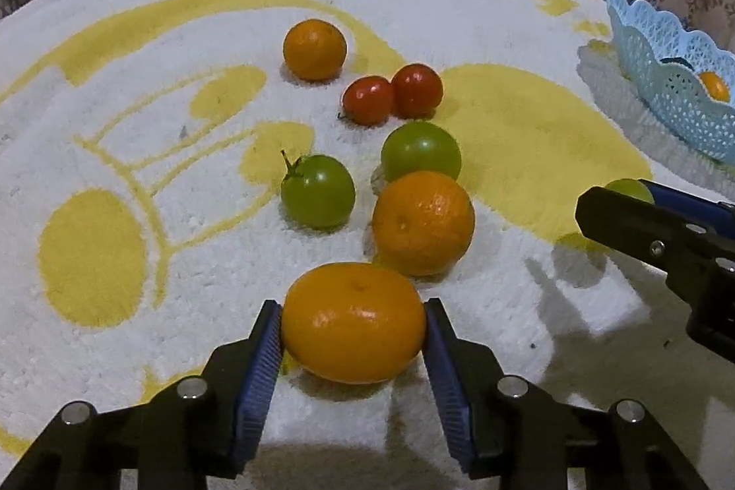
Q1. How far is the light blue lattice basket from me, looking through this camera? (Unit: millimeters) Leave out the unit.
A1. 187

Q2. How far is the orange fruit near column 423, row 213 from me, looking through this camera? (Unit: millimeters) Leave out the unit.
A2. 140

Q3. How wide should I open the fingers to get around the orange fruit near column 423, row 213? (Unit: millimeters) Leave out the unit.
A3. 38

